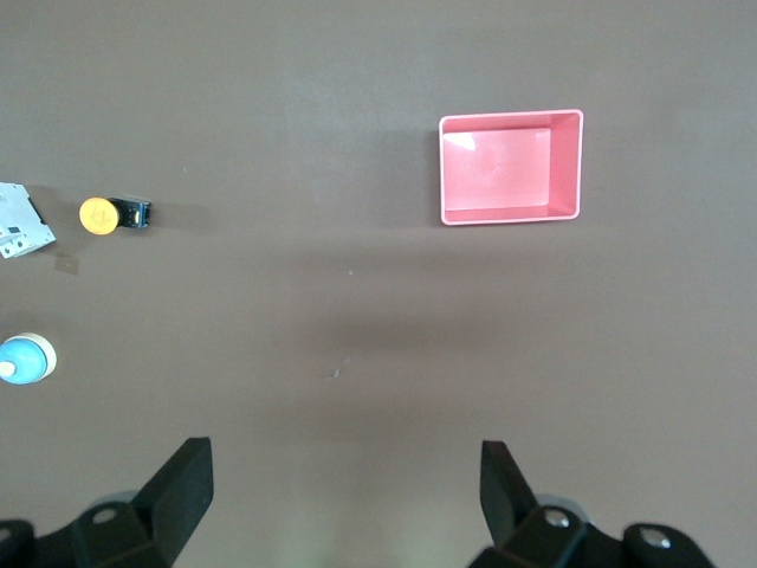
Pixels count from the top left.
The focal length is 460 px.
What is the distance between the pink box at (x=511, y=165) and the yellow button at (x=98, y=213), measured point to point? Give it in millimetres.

456

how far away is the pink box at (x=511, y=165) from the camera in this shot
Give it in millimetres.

532

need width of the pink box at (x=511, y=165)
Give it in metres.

0.149

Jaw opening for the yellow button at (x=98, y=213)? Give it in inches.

1.6

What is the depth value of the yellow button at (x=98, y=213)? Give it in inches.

18.7

